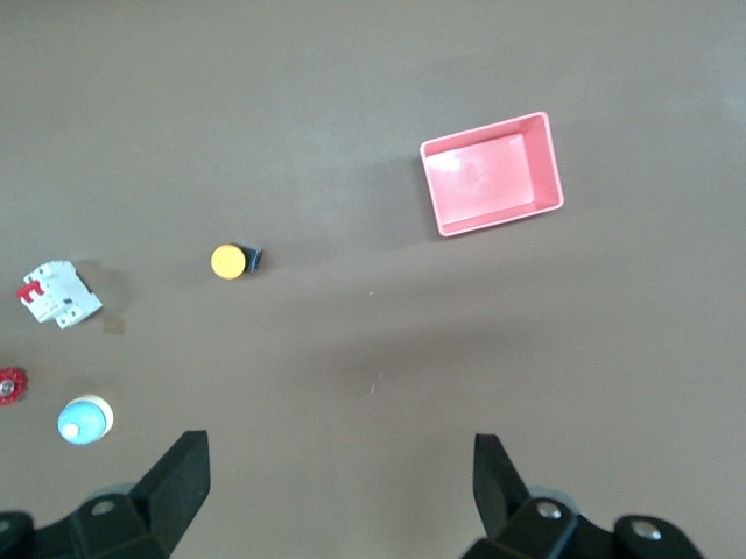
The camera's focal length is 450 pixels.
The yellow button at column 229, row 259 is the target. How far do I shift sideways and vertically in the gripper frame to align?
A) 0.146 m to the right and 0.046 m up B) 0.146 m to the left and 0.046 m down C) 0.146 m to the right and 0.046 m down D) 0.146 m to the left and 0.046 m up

D) 0.146 m to the left and 0.046 m up

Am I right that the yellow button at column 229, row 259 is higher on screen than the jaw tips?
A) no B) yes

B) yes

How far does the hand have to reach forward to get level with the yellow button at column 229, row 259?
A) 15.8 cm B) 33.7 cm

B) 33.7 cm

